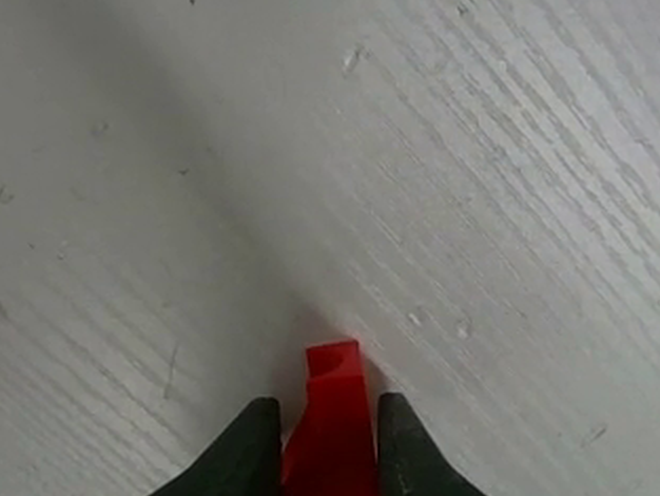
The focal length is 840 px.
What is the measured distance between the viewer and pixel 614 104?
13.9cm

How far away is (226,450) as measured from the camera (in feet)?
0.38

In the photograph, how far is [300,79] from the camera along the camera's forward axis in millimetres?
137

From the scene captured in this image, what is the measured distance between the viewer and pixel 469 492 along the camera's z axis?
0.312 ft

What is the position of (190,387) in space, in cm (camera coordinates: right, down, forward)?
(-2.5, 2.5, 15.0)

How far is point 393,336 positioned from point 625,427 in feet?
0.16

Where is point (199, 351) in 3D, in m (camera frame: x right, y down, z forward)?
(-0.023, 0.018, 0.148)

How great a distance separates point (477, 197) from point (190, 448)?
0.226 ft

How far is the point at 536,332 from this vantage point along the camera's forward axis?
0.15 m

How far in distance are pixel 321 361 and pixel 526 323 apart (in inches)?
1.47

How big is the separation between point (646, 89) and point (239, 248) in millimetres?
73

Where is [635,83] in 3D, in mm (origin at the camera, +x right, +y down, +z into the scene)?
(51, -27, 139)

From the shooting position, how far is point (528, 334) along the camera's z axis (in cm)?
14.9

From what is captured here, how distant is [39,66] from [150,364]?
0.173 feet

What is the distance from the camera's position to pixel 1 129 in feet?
0.45

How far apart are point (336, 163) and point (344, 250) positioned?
15 millimetres

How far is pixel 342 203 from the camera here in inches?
5.60

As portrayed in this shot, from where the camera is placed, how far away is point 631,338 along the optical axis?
149mm
